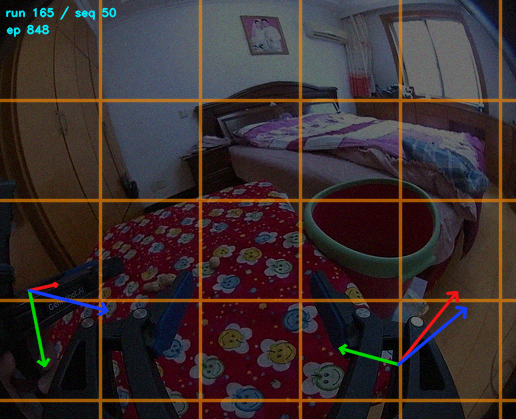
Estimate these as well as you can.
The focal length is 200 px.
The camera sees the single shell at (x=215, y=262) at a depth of 11.4 inches.
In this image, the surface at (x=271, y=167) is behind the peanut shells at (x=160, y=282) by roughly 36.1 inches.
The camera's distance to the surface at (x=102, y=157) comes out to 43.3 inches.
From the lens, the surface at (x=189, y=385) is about 5.5 inches away.
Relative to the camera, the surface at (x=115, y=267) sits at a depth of 6.2 inches.
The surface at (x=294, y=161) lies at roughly 41.3 inches from the camera.
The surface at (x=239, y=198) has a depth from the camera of 19.6 inches.
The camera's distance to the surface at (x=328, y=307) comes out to 3.2 inches.
